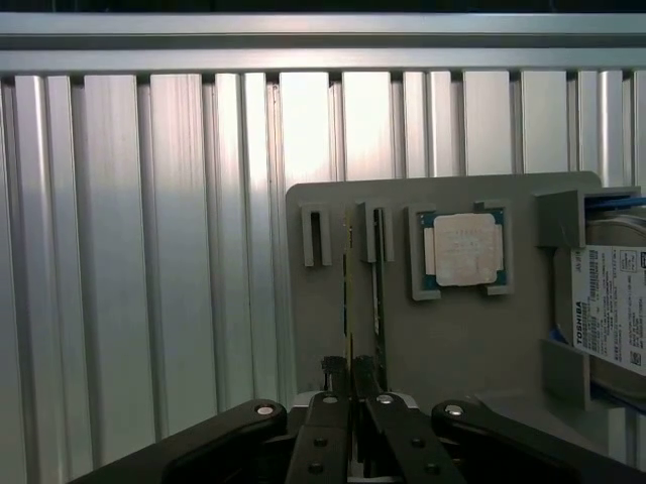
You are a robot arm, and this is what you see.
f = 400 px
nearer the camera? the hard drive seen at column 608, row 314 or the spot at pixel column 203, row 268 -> hard drive seen at column 608, row 314
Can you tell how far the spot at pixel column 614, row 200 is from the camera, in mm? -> 212
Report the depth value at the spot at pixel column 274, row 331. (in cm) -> 25.2
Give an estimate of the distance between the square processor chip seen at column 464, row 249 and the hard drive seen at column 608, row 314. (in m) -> 0.080
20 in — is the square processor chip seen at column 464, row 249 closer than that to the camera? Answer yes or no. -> Yes.
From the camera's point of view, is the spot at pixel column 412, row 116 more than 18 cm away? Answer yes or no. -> Yes.
